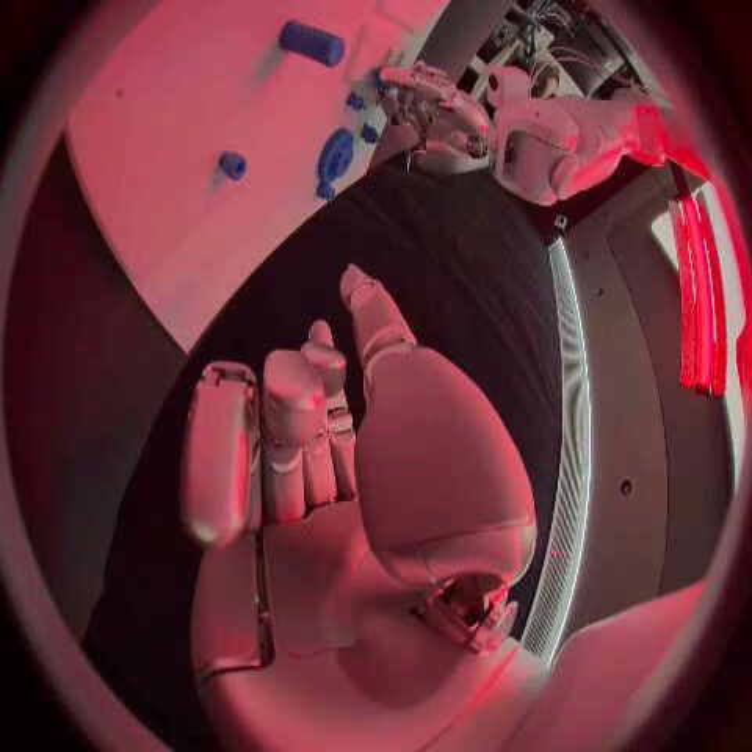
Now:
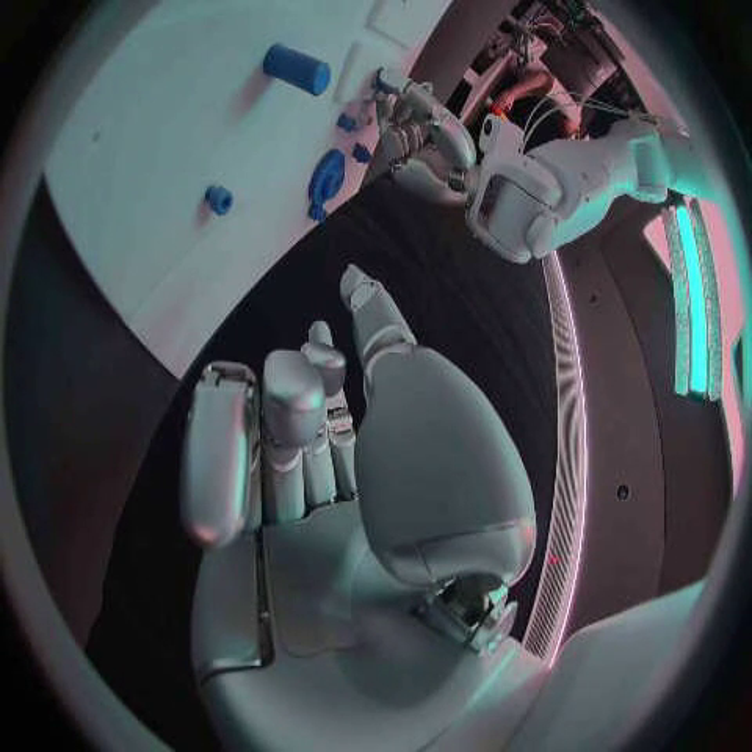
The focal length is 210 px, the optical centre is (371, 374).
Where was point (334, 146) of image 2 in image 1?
[343, 124]
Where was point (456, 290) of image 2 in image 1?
[463, 279]
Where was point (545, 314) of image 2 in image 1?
[552, 306]
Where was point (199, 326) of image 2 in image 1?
[208, 294]
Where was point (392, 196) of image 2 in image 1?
[399, 185]
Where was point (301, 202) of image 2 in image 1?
[311, 178]
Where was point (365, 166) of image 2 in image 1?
[374, 147]
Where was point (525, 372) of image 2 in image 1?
[531, 364]
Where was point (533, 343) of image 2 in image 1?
[539, 336]
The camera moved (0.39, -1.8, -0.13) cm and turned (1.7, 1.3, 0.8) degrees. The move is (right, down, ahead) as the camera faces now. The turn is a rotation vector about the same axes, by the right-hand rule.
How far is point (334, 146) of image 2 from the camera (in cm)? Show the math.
Same point in image 1: (343, 124)
Lens distortion: too large to triangulate
Depth by eye ~ 18.9 cm
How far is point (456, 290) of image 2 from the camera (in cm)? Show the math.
Same point in image 1: (463, 279)
Lens distortion: too large to triangulate
Depth by eye ~ 92.8 cm
